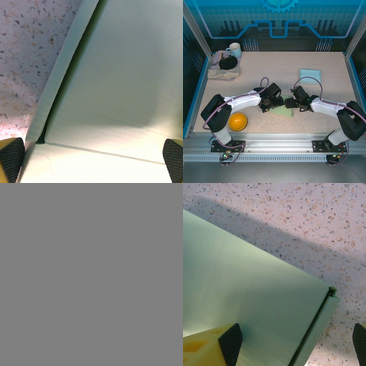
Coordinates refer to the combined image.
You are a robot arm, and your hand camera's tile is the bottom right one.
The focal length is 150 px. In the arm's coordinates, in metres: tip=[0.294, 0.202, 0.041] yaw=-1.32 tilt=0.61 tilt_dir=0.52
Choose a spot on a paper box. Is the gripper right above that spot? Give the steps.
Paper box: at (248, 297)
Spot straight below the gripper: (297, 331)
Error right in the image ≈ -0.031 m
Error up in the image ≈ 0.021 m
Image right, in the arm's axes = (cos(yaw), sin(yaw)) = (cos(-1.32), sin(-1.32)) = (0.248, -0.969)
Image up, in the arm's axes = (-sin(yaw), cos(yaw)) = (0.969, 0.248)
Move = error right × image right + error up × image up = -0.031 × (0.248, -0.969) + 0.021 × (0.969, 0.248) = (0.013, 0.035) m
Goal = tip + move = (0.294, 0.202) + (0.013, 0.035) = (0.307, 0.237) m
Distance to move = √(0.013² + 0.035²) = 0.037 m
Lined up (within 0.02 m)? 0.037 ≥ 0.02, so no
